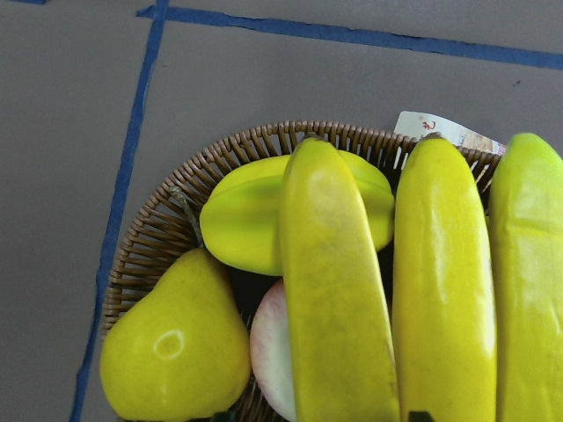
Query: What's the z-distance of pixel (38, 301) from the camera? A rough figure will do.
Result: Depth: 284 mm.
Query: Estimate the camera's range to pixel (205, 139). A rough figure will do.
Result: 277 mm, roughly.
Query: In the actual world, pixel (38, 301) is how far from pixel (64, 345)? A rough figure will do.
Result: They're about 37 mm apart.
